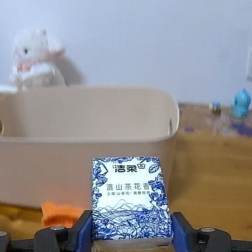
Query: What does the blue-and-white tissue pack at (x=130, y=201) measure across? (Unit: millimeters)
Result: 41 millimeters
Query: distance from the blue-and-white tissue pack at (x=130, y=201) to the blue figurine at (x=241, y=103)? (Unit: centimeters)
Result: 59.4 centimeters
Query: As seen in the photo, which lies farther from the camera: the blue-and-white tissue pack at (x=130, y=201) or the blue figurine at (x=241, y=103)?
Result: the blue figurine
